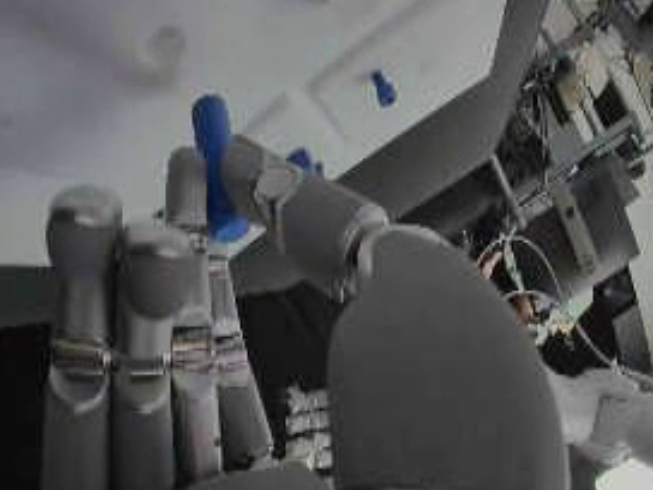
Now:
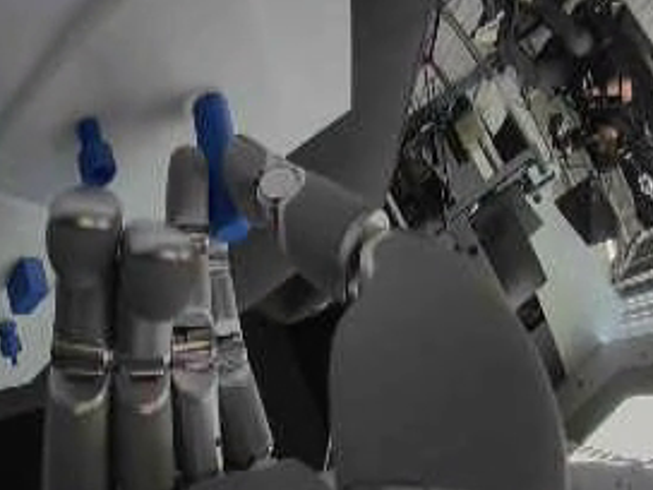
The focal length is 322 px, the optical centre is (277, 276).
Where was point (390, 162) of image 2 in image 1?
[503, 118]
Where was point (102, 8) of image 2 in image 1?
[403, 17]
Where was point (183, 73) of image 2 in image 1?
[420, 51]
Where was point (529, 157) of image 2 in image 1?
[629, 124]
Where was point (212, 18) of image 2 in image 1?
[441, 25]
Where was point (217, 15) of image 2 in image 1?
[443, 24]
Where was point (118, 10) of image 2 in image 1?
[409, 19]
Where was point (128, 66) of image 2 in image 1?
[401, 45]
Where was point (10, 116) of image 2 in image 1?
[342, 60]
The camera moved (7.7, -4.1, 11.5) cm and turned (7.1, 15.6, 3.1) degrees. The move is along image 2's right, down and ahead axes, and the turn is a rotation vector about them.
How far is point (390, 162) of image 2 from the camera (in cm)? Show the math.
Same point in image 1: (503, 118)
Lens distortion: too large to triangulate
Depth by eye ≈ 39.4 cm
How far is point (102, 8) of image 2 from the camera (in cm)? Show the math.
Same point in image 1: (403, 17)
Lens distortion: too large to triangulate
Depth by eye ≈ 7.9 cm
